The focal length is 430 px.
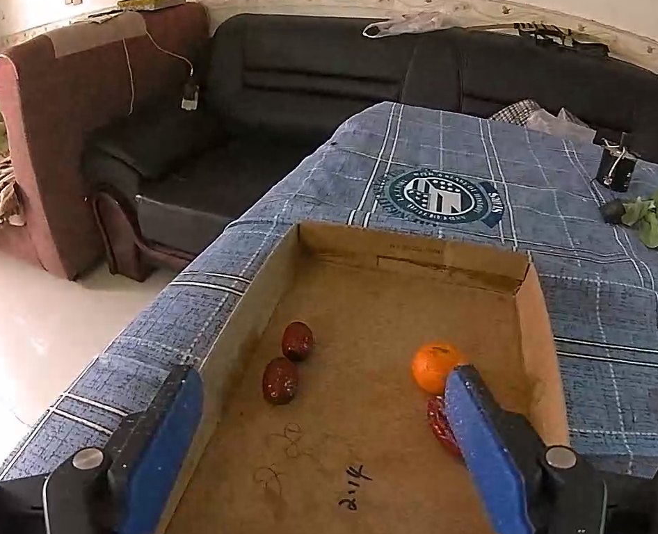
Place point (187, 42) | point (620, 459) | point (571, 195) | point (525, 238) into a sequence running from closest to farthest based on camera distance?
point (620, 459), point (525, 238), point (571, 195), point (187, 42)

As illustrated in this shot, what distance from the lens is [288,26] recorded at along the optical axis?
1419mm

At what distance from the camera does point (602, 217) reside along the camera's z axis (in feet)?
1.522

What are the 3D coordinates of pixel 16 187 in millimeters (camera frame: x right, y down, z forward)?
(-1141, -285, 1239)

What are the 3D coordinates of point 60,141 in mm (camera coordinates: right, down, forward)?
(-894, -413, 1177)

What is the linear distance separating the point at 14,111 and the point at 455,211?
1326mm

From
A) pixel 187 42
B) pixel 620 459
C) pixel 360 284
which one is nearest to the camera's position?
pixel 620 459

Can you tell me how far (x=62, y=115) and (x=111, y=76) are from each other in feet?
0.774

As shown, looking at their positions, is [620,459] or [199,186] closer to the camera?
[620,459]

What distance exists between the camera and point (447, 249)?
34.3cm

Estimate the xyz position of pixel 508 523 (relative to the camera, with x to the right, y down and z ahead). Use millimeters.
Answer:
(36, 51, 69)

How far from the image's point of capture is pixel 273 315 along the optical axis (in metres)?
0.321

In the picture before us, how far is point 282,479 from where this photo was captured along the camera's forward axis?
0.215m

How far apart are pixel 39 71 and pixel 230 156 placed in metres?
0.731

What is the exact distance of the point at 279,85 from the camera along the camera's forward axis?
147.4 cm

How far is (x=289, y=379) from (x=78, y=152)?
1389 mm

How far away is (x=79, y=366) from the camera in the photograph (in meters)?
1.161

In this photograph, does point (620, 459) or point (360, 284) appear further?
point (360, 284)

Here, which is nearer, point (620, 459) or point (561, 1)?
point (620, 459)

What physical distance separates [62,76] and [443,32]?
1.274 metres

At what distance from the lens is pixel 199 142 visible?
4.727 feet

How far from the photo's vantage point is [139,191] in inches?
48.59

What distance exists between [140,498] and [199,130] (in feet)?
5.079
